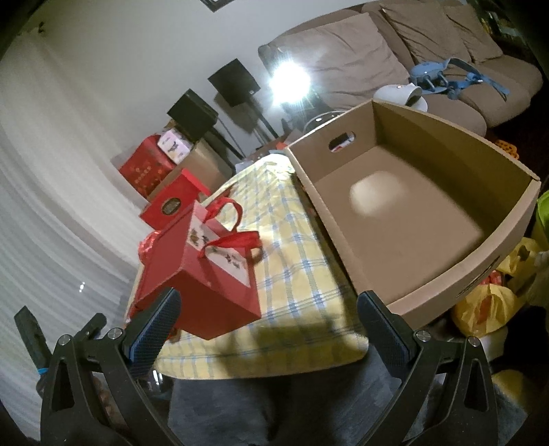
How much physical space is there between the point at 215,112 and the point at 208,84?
26.2 centimetres

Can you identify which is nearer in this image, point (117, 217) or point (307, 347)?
point (307, 347)

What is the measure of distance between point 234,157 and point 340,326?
1.22m

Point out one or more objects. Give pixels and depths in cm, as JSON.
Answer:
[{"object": "red gift bag", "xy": [206, 274], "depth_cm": 19.6}, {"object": "cardboard box", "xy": [411, 220], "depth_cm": 27.8}]

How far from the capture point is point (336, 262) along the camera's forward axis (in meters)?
0.24

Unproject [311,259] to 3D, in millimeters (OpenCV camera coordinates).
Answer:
(52, 40, 257)

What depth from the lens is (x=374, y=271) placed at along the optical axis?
0.27 metres

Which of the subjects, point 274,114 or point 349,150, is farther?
point 274,114

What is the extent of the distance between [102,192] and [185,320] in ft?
2.69

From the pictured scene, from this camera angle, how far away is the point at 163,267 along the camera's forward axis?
19.5 centimetres

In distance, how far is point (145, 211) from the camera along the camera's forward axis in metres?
0.90

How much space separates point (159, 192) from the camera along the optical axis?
88.3cm

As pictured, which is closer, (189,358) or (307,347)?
(307,347)

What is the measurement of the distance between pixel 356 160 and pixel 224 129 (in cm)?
102.3

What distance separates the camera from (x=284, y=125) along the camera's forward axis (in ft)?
3.73

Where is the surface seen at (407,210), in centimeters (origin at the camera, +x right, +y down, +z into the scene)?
(22.7, -2.7, 29.4)

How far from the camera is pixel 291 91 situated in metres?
0.63

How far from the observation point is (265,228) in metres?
0.35
